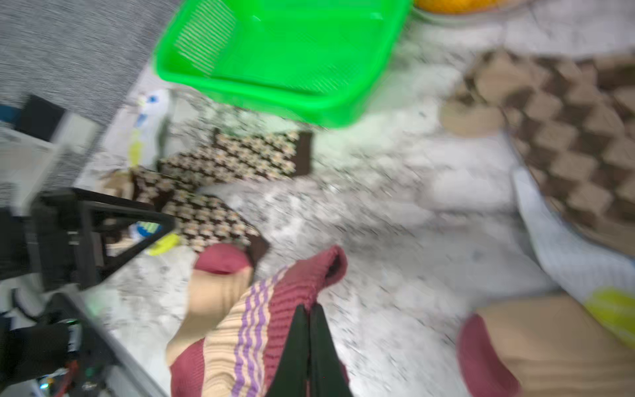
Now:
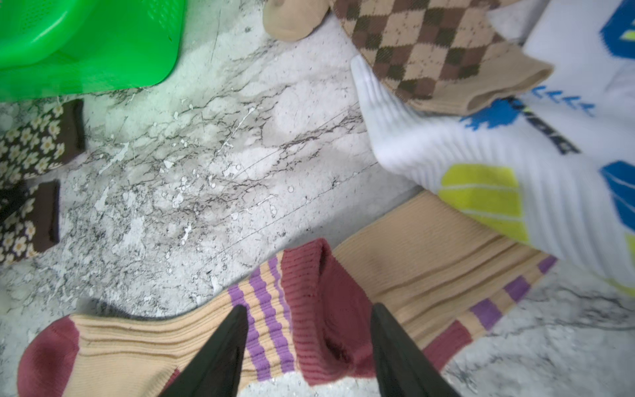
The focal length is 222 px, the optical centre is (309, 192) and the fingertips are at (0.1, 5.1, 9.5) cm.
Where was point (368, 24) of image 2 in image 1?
[541, 151]
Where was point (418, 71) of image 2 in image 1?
[583, 202]
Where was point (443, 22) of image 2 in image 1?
[612, 174]
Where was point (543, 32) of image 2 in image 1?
out of view
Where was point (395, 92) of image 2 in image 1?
[560, 212]
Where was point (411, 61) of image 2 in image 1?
[577, 192]
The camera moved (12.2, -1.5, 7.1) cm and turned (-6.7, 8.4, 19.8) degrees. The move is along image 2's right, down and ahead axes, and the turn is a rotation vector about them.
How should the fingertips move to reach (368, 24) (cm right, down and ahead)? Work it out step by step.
In image 1: (541, 151)
Lens distortion: small
Without the rotation = (541, 151) rotated by (6.7, -8.4, -19.8) degrees = (462, 65)
Disparity in x = 462 - 368 = 94 px
Pixels from centre = 462 - 309 = 153 px
Depth = (focal length * move right - pixels from centre * move ahead) / disparity = (222 * 12.2 - 153 * 7.1) / 94 = (2708.4 - 1086.3) / 94 = 1622.1 / 94 = 17.3 cm
Right of the camera ≈ 4.7 cm
Down from the camera ≈ -12.3 cm
From the fingertips = (right, down, depth) - fingertips = (4.7, -12.3, 17.3) - (0.1, 5.1, 9.5) = (4.6, -17.4, 7.8) cm
Between the fingers? no
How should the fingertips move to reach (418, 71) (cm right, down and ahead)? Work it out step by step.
In image 1: (583, 202)
Lens distortion: small
Without the rotation = (583, 202) rotated by (6.7, -8.4, -19.8) degrees = (504, 100)
Disparity in x = 504 - 418 = 86 px
Pixels from centre = 504 - 309 = 195 px
Depth = (focal length * move right - pixels from centre * move ahead) / disparity = (222 * 12.2 - 195 * 7.1) / 86 = (2708.4 - 1384.5) / 86 = 1323.9 / 86 = 15.4 cm
Right of the camera ≈ 7.7 cm
Down from the camera ≈ -7.8 cm
From the fingertips = (right, down, depth) - fingertips = (7.7, -7.8, 15.4) - (0.1, 5.1, 9.5) = (7.6, -12.9, 5.9) cm
Between the fingers? no
